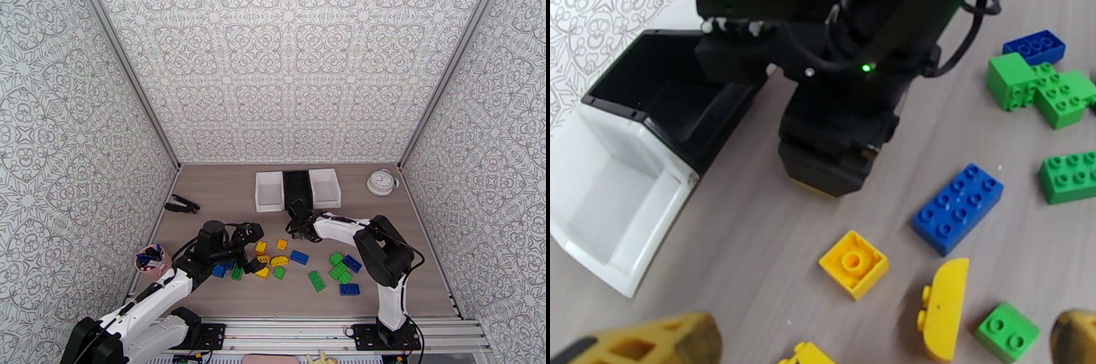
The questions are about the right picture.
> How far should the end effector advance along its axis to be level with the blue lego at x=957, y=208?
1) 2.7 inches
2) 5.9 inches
2
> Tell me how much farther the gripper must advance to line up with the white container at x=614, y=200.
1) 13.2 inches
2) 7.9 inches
2
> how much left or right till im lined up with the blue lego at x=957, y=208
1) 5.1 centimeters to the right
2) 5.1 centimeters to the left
1
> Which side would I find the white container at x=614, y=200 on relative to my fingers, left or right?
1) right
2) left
2
